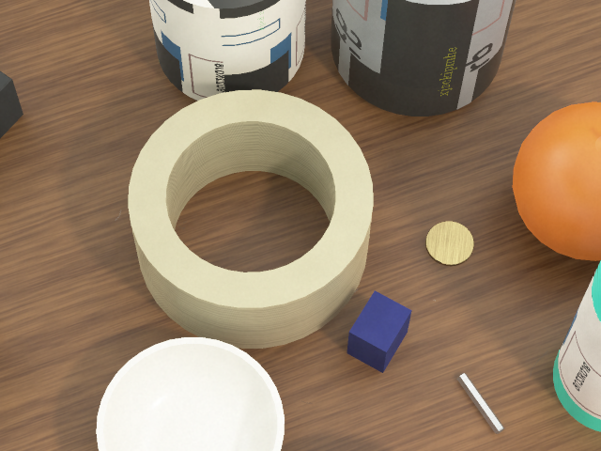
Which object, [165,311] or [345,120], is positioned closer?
[165,311]

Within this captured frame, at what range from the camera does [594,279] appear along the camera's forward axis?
1.898ft

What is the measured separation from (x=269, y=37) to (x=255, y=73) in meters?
0.03

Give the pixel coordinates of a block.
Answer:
(378,332)

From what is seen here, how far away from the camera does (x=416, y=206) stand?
704 mm

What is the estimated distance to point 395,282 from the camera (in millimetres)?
686

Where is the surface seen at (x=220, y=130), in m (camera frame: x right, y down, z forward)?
(-0.037, -0.044, 0.670)

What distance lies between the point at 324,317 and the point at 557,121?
0.14 meters

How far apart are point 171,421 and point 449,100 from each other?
0.21 meters

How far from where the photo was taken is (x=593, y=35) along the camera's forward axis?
29.46 inches

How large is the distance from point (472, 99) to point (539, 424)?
16.7 cm

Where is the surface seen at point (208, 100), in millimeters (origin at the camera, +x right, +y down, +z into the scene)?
(-43, -58, 673)

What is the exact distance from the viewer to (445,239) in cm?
69.4

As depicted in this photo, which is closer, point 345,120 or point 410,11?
point 410,11

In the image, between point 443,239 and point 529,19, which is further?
point 529,19

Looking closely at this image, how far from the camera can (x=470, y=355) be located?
2.199ft

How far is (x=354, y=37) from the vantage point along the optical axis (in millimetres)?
685

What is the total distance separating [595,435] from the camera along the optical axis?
654 mm
